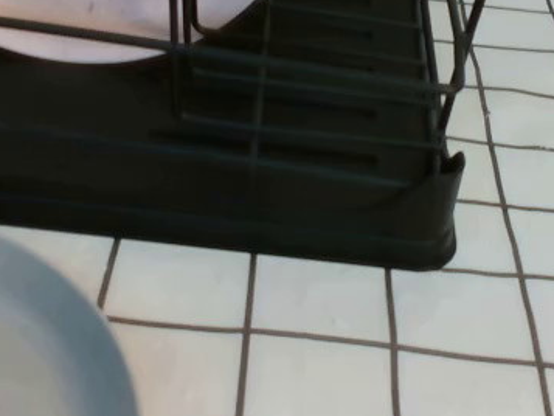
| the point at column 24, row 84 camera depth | 0.339 metres. |
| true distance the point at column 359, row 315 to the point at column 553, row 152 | 0.125 metres. |
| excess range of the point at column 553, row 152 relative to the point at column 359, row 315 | 0.075 metres. |
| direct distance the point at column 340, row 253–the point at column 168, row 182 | 0.062 metres. |
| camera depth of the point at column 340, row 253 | 0.308 metres. |
